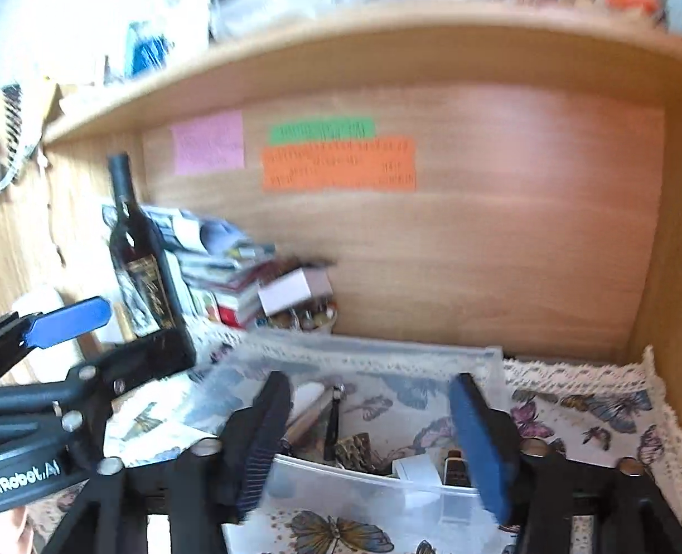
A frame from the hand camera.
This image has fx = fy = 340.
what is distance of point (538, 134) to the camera Roughly 31.0cm.
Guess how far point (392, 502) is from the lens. It's about 22.4cm away.
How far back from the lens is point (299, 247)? Around 47.4cm.
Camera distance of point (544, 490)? I'd estimate 5.6cm.
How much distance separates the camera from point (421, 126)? Around 35.7cm.
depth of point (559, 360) Point (559, 360) sits about 32.9cm away.
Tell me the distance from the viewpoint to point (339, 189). That's 42.3cm.
